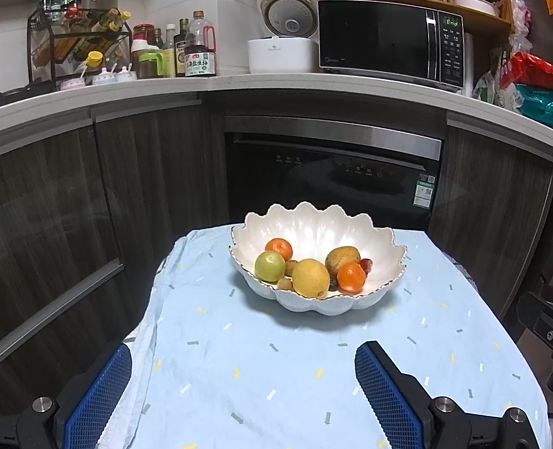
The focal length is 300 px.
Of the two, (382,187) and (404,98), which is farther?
(382,187)

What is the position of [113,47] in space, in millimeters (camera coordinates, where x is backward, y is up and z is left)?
(-817, 678, 562)

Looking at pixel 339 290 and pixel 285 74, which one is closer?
pixel 339 290

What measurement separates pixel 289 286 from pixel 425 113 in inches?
20.07

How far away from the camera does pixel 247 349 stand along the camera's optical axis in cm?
33.7

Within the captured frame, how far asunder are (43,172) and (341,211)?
1.856 feet

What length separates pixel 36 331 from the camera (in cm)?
40.3

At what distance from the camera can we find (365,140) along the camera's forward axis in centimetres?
67.7

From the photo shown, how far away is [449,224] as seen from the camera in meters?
0.657

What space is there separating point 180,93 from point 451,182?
70.6cm

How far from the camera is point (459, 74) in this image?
64.8 centimetres

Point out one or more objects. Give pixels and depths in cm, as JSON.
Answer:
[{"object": "green apple", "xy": [269, 267], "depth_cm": 43.7}, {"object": "brownish mango", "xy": [341, 258], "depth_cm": 46.8}, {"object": "yellow lemon", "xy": [310, 277], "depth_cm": 39.7}, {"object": "light blue confetti-print cloth", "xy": [270, 416], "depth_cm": 25.3}, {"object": "white scalloped bowl", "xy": [381, 242], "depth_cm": 50.4}, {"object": "rice cooker", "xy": [285, 40], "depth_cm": 85.5}]

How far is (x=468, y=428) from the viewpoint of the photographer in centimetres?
5.2

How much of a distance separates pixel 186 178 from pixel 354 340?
0.617 metres

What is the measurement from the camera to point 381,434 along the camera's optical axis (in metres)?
0.229

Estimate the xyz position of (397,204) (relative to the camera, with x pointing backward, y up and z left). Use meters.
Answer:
(-0.705, 0.057, -0.308)

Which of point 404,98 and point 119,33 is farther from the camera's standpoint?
point 119,33

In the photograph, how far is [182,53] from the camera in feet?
2.666
